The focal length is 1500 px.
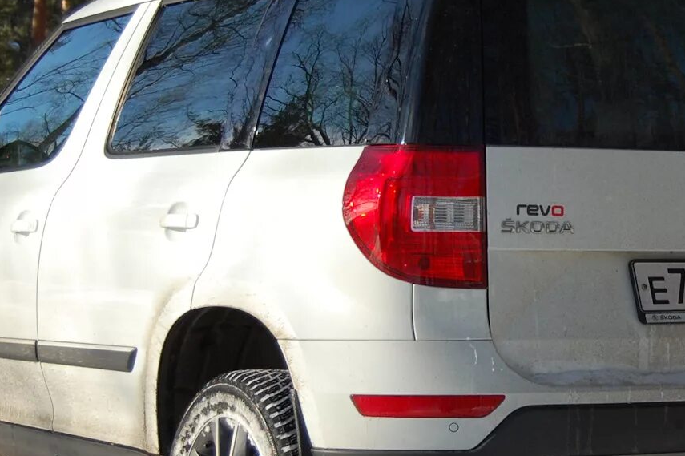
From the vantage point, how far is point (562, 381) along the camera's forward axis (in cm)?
340

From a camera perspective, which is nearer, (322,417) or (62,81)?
(322,417)

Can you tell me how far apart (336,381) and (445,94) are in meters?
0.71

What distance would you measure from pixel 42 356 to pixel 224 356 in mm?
791

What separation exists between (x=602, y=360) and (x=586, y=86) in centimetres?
66

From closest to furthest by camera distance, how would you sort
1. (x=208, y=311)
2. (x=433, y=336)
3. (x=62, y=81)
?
(x=433, y=336), (x=208, y=311), (x=62, y=81)

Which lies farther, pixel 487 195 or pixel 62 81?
pixel 62 81

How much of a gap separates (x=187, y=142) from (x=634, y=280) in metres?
1.40

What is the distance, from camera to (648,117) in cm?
357

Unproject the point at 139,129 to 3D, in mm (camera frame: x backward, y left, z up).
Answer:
(-4528, 600, 293)

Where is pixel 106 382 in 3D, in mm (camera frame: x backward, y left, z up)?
(-4412, 676, -445)

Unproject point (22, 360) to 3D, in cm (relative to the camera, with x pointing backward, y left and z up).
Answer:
(-487, 100, -42)

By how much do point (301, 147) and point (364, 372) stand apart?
25.1 inches

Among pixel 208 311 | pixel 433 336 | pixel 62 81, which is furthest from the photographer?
pixel 62 81

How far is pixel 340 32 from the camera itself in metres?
3.81

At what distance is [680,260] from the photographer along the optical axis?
139 inches

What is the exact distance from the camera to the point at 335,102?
370cm

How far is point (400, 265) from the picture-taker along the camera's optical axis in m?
3.36

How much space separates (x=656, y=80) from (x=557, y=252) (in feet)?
1.75

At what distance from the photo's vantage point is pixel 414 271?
3.36 metres

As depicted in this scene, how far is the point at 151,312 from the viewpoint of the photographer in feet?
13.6

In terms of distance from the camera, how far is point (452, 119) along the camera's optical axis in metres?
3.42

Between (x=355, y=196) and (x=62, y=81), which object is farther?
(x=62, y=81)
